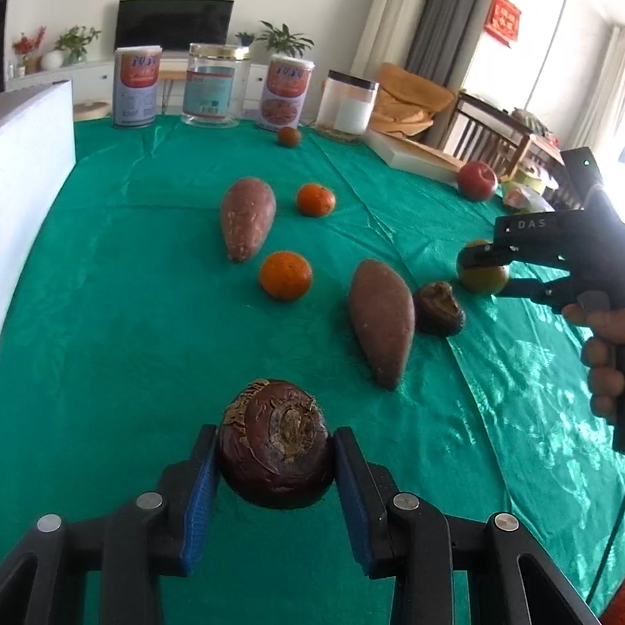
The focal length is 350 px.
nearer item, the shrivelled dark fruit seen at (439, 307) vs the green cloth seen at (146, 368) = the green cloth
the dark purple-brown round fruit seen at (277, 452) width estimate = 3.6 cm
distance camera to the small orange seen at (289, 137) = 38.4 cm
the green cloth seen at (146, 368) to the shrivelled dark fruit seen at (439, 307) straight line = 18.3 cm
